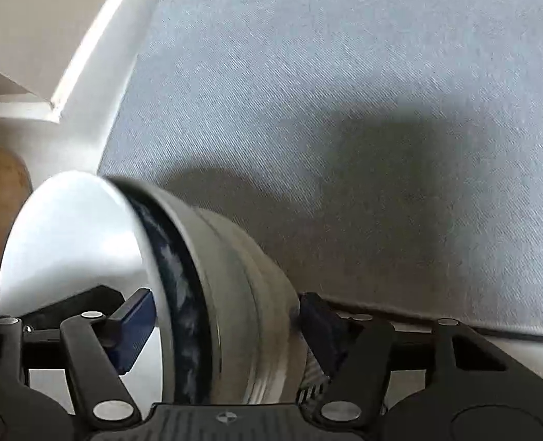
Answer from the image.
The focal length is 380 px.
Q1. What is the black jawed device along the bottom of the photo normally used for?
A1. Gripping and picking up objects

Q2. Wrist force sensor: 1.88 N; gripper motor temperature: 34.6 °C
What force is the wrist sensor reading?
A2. 1.88 N

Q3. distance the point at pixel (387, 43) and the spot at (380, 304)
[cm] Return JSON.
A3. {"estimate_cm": 14.5}

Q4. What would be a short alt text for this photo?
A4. Black gripper at rounded white crockery on a grey surface

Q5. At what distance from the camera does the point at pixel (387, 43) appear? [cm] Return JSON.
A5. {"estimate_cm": 20.3}

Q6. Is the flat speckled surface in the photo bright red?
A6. No, it's grey

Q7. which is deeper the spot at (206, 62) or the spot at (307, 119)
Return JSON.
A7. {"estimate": "spot at (206, 62)"}

